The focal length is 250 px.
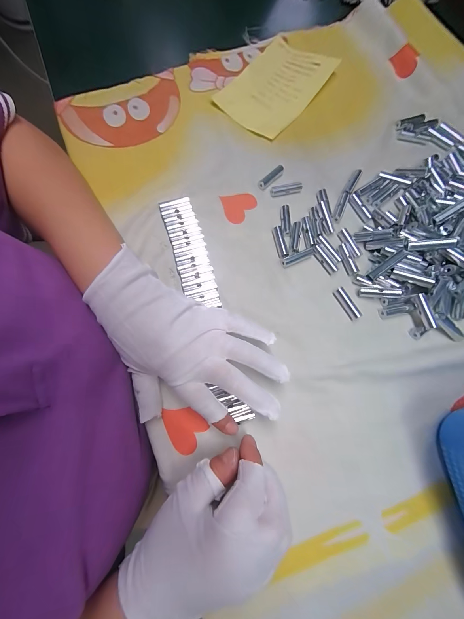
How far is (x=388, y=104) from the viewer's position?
35.6 centimetres

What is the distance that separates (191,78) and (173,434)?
44.6 centimetres

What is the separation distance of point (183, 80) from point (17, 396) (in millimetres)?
422

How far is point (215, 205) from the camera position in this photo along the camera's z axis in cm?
29.4

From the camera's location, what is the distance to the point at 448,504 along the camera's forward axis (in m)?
0.21

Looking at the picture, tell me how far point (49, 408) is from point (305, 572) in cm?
23.9

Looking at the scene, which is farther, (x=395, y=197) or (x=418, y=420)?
(x=395, y=197)

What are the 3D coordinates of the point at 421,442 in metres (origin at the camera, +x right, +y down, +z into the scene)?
(0.165, 0.119, 0.224)

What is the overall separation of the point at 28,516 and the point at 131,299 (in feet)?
0.50

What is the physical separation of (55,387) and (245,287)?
188mm

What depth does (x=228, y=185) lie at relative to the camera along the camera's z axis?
11.82 inches

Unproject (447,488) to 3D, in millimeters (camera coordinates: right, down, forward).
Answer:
(182, 155, 215)

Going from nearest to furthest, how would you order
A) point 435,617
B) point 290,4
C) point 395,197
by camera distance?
point 435,617 → point 395,197 → point 290,4

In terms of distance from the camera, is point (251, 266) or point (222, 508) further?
point (251, 266)

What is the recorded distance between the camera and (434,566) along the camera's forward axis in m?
0.20

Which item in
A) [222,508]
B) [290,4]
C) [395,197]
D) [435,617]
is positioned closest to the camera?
[222,508]

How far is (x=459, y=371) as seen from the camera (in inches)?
9.67

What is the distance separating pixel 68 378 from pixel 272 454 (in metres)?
0.18

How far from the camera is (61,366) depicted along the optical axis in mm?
168

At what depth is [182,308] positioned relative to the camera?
0.20 meters

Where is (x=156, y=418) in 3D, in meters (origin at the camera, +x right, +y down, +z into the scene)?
(-0.072, 0.102, 0.215)

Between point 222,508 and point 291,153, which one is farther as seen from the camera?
point 291,153

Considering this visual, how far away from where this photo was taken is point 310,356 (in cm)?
24.2
